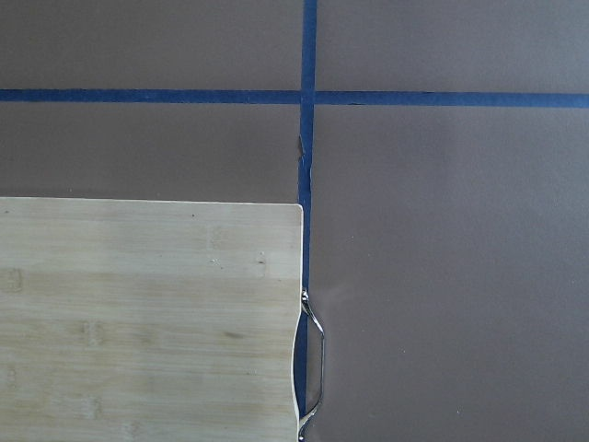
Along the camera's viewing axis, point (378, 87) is 321 millimeters out.
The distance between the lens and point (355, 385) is 331 millimeters.
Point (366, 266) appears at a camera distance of 327 millimeters.
